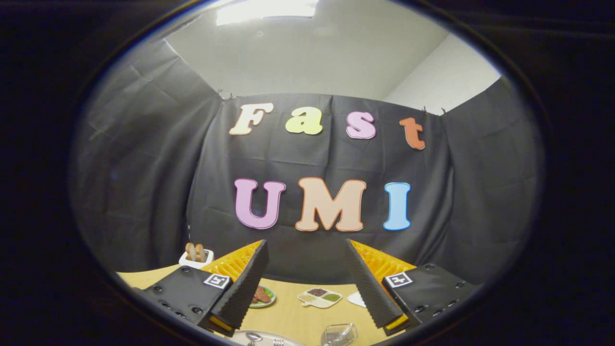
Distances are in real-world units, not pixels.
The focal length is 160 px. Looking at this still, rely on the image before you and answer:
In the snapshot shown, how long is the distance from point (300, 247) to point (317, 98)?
1.117m

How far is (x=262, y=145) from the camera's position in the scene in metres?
0.905

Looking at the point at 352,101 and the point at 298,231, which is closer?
the point at 298,231

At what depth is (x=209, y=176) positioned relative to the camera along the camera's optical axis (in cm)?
85.1

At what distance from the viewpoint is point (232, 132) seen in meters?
0.959

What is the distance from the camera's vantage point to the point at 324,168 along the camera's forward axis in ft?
2.759

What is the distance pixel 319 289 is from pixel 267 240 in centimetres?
38.8

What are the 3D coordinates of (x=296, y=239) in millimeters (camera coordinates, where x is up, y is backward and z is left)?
(-345, -733, 72)

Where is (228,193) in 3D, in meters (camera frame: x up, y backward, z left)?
(-0.094, -0.822, 0.472)

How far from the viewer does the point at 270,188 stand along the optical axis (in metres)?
0.817

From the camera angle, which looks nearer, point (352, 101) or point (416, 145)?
point (416, 145)

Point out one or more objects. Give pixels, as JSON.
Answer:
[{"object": "pale wooden table", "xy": [288, 316]}]

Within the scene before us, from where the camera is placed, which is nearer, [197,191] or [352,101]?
[197,191]

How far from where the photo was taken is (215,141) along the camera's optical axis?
944 mm

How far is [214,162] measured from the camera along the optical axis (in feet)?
2.912

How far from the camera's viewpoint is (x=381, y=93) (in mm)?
2140

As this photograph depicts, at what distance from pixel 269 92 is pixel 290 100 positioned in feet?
5.432

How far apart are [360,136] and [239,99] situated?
1.066 m
